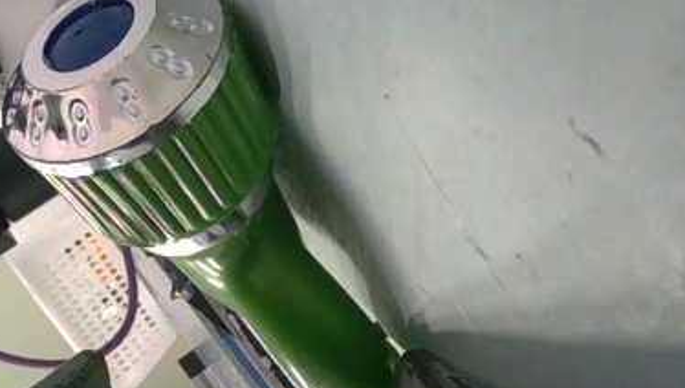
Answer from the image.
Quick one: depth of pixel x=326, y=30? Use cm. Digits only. 9.9
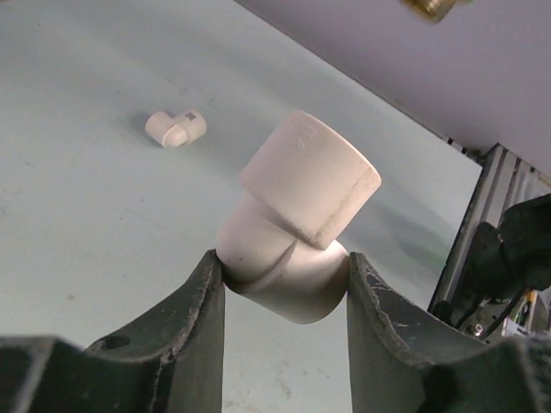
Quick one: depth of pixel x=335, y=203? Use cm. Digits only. 12.2
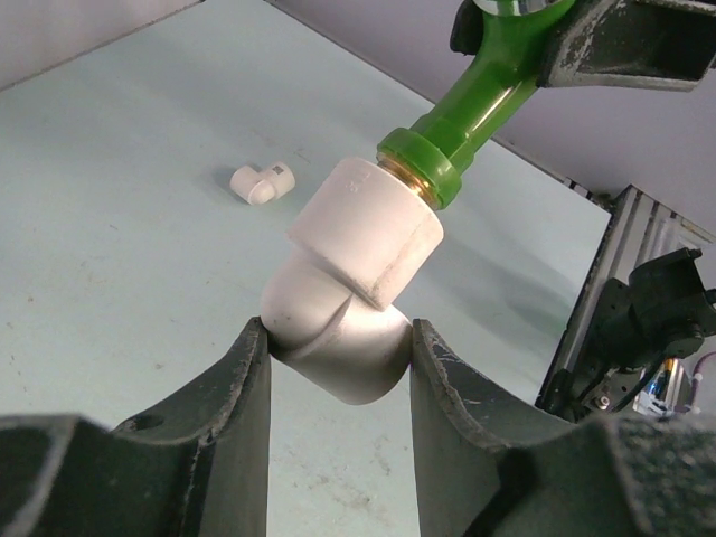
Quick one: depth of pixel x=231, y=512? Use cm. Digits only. 7.0
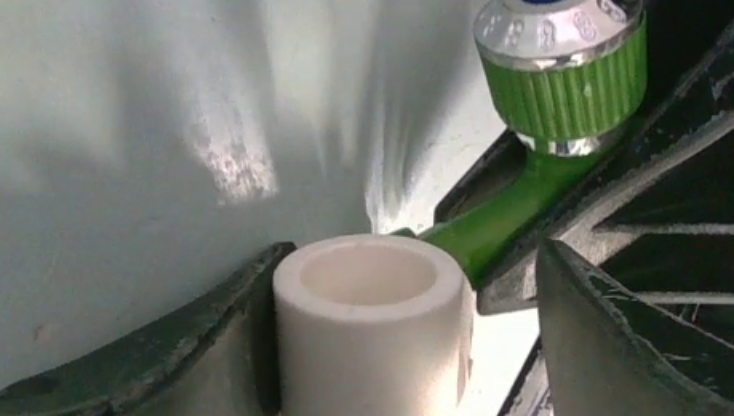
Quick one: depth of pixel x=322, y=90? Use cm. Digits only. 14.6
